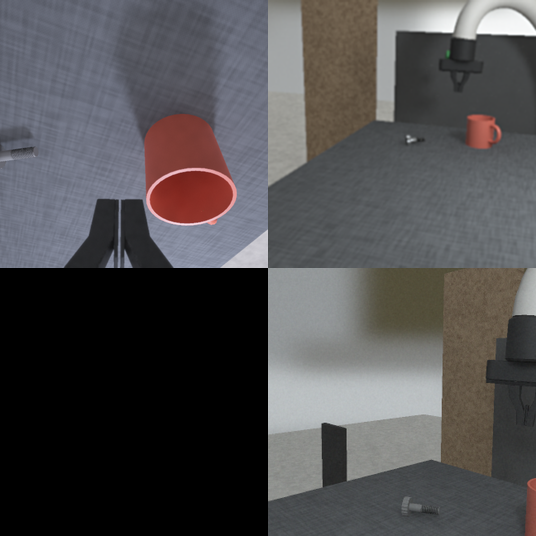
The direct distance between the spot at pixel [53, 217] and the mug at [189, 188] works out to 8.4 inches.
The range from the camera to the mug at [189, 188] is 10.7 inches.
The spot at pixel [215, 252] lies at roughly 16.5 inches from the camera.
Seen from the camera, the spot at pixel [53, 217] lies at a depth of 14.5 inches.
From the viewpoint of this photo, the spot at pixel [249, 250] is 74.1 inches away.
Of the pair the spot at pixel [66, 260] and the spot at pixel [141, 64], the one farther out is the spot at pixel [66, 260].
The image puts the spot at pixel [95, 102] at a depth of 9.9 inches.
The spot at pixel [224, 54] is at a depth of 8.7 inches.
